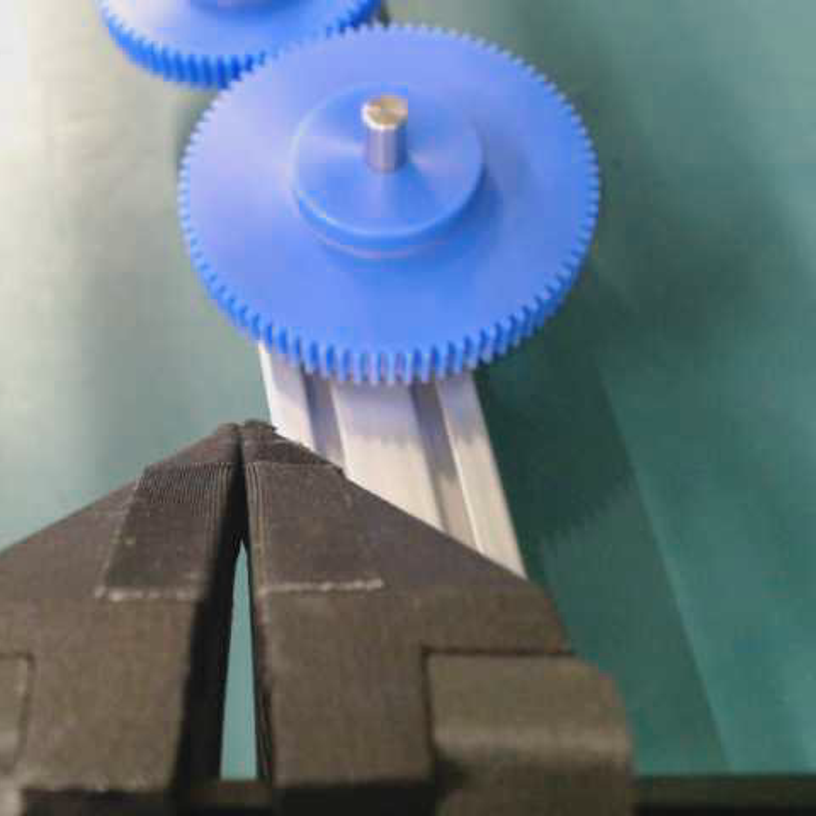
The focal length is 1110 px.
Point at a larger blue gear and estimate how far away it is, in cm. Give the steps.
Pixel: (405, 276)
Edges: (193, 260), (591, 150)
Apparent span = sqrt((591 - 193)**2 + (260 - 150)**2) = 413 px
Real span ~ 11.7 cm
Depth = focal length * real span / apparent span = 1110 * 11.7 / 413 = 31.4 cm
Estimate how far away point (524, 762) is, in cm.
7.8
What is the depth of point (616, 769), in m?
0.078
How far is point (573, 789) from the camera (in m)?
0.077
